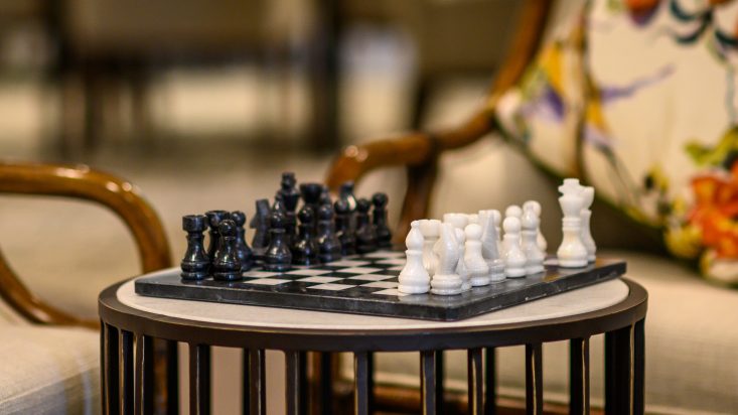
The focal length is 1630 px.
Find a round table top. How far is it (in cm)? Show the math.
Location: (365, 326)
Opposite edges: (108, 322), (643, 314)
Size in the image = sqrt((643 - 108)^2 + (322 - 314)^2) = 535 px
Real size ≈ 47.9 cm
Distance = focal length * real size / size in the image = 1630 * 47.9 / 535 = 145.9 cm
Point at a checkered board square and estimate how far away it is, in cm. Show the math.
Location: (374, 287)
Opposite edges: (136, 291), (623, 271)
Size in the image = sqrt((623 - 136)^2 + (291 - 271)^2) = 487 px
Real size ≈ 45.7 cm
Distance = focal length * real size / size in the image = 1630 * 45.7 / 487 = 153.0 cm
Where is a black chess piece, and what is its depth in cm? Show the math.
Location: (195, 248)
Opposite edges: (194, 215), (195, 279)
Size in the image = sqrt((195 - 194)^2 + (279 - 215)^2) = 64 px
Real size ≈ 6.3 cm
Distance = focal length * real size / size in the image = 1630 * 6.3 / 64 = 160.5 cm
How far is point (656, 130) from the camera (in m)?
2.153
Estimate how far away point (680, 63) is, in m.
2.144
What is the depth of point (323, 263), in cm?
170.3
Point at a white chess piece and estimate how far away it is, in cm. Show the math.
Location: (572, 226)
Opposite edges: (571, 178), (572, 267)
Size in the image = sqrt((572 - 571)^2 + (267 - 178)^2) = 89 px
Real size ≈ 9.2 cm
Distance = focal length * real size / size in the image = 1630 * 9.2 / 89 = 168.5 cm
